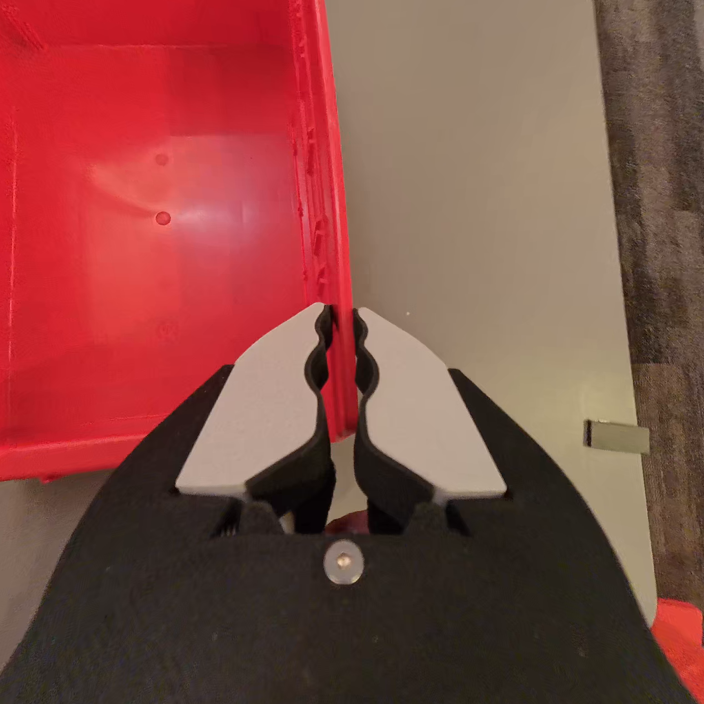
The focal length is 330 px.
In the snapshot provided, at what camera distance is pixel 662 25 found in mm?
1134

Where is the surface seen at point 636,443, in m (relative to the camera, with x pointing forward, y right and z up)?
(0.239, 0.197, -0.063)

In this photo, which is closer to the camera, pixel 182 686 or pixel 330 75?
pixel 182 686

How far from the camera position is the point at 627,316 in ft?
3.351

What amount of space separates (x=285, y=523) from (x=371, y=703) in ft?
0.600

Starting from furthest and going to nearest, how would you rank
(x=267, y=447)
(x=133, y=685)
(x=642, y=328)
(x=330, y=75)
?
(x=642, y=328) > (x=330, y=75) > (x=267, y=447) > (x=133, y=685)

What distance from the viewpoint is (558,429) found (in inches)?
9.29

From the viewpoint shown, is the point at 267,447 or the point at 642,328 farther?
the point at 642,328

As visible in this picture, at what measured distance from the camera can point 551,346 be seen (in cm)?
24.1

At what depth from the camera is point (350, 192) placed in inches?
9.21

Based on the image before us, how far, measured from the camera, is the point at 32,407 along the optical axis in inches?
7.64

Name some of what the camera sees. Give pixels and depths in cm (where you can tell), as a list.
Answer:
- empty red bin (323, 198)
- small grey block (617, 436): 23.8 cm

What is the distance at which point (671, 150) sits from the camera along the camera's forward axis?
3.580 feet

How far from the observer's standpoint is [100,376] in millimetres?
200

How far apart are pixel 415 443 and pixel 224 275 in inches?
7.28

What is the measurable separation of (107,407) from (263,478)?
0.189 metres

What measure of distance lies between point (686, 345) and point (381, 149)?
128.1 cm

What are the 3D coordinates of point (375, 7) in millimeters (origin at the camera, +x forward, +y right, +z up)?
(249, 18, 275)
